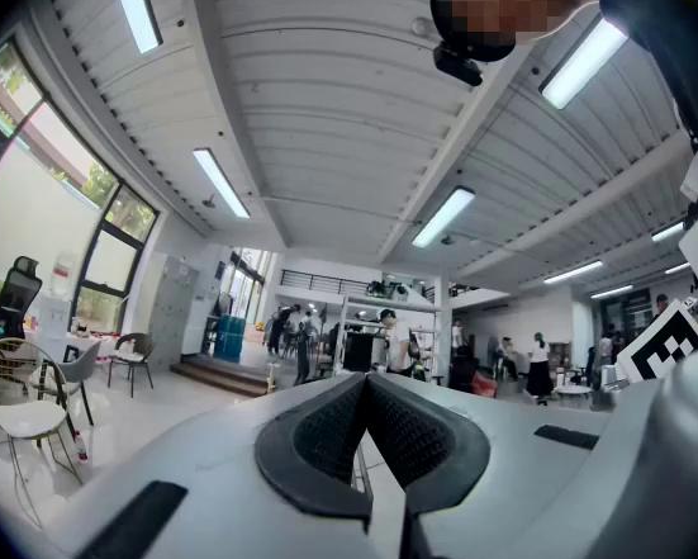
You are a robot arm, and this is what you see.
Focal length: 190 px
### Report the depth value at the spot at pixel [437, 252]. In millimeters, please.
3444 mm

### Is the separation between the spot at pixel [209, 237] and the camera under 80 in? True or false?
false

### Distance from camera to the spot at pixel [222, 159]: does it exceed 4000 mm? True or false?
false

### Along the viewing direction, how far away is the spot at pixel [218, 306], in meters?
4.473 m

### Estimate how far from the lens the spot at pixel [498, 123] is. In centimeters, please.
105.1 cm

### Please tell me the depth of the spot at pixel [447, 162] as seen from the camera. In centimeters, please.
142.8 cm

